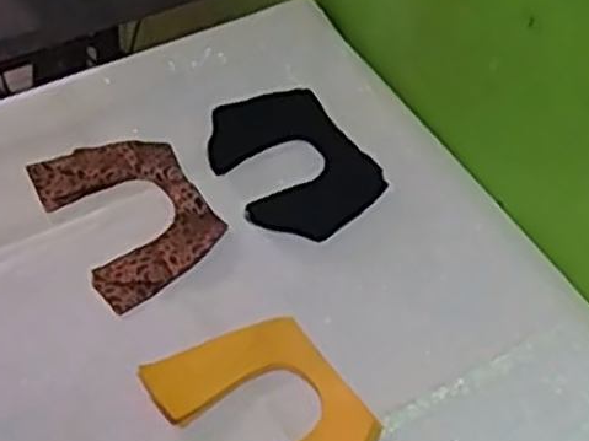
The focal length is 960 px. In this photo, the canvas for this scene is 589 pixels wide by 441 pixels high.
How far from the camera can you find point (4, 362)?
2.310ft

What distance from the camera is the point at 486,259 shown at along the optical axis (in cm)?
79.9

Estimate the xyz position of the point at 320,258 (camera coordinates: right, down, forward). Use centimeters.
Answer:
(2.1, 3.1, 79.5)

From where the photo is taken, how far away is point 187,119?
865 millimetres

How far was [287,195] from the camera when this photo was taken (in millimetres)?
830

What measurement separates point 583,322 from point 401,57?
1.074ft

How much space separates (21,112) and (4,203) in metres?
0.101

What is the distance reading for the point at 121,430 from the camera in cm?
67.5

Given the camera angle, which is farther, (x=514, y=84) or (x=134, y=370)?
(x=514, y=84)

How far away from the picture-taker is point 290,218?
81.6 centimetres

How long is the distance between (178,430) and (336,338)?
145mm

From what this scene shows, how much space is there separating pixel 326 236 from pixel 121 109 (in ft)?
0.743

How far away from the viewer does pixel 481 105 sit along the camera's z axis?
33.64 inches

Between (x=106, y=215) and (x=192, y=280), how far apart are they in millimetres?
101

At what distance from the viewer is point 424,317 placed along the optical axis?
766 millimetres

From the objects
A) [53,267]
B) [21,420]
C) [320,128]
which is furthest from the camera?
[320,128]

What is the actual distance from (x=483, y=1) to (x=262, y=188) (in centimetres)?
23.9

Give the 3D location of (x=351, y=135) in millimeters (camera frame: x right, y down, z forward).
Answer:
(50, -76, 871)

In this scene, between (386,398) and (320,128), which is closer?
(386,398)

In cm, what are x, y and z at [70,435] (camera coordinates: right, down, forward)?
(-15.8, 15.2, 66.9)

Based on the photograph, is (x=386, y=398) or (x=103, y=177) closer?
(x=386, y=398)

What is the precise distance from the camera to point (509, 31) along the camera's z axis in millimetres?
779

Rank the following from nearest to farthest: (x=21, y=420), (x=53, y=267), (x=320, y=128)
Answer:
(x=21, y=420) → (x=53, y=267) → (x=320, y=128)
